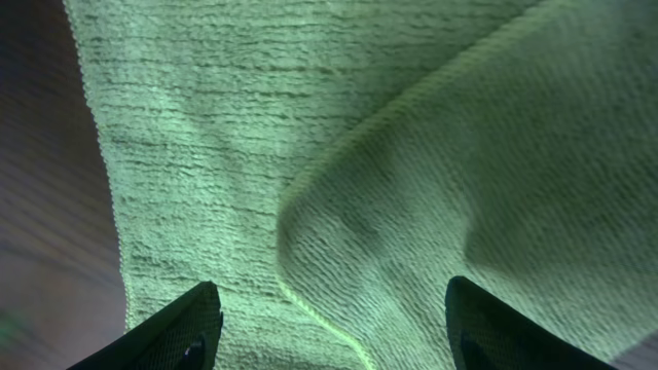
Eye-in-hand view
Tell me if the tool tip is pointed at the cloth seen at (307, 134) with no more than 2.3 cm of miss. Yes or no?

No.

From the fingertips, how far forward (along the gripper axis) is the cloth seen at (307, 134)? A rough figure will do. Answer in a sentence.

Counting only the direction the gripper points, the cloth seen at (307, 134) is ahead of the jaw tips by 4 cm.

